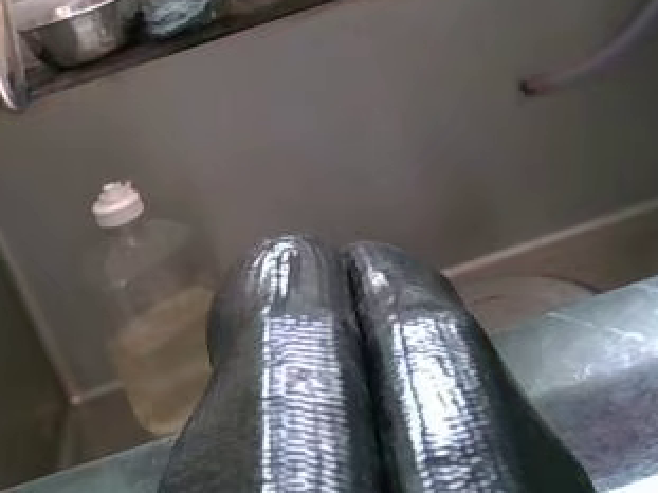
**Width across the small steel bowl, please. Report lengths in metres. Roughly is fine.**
approx. 0.04 m

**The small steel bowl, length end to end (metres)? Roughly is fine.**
approx. 0.07 m

